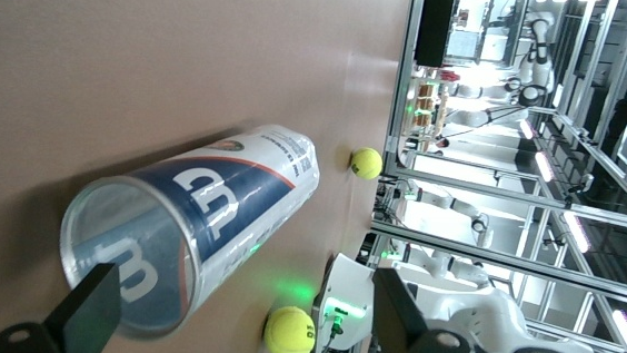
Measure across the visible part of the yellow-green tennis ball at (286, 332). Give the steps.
Real size ≈ 6.3 cm
Edge pixels: (267, 323), (313, 346)
Size in pixels = sqrt((313 - 267)^2 + (346 - 323)^2) = 51 px
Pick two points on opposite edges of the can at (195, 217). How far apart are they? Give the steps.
Real size ≈ 7.1 cm
Edge pixels: (146, 167), (240, 263)
Size in pixels = sqrt((240 - 146)^2 + (263 - 167)^2) = 134 px
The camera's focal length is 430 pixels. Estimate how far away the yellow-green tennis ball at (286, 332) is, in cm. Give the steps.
Distance from the camera = focal length * real size / size in pixels = 430 * 6.3 / 51 = 53.1 cm
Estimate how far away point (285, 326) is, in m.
0.538
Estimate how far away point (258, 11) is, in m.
0.361
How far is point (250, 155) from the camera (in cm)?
26.7
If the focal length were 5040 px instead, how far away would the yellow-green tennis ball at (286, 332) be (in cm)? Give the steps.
Distance from the camera = focal length * real size / size in pixels = 5040 * 6.3 / 51 = 622.6 cm
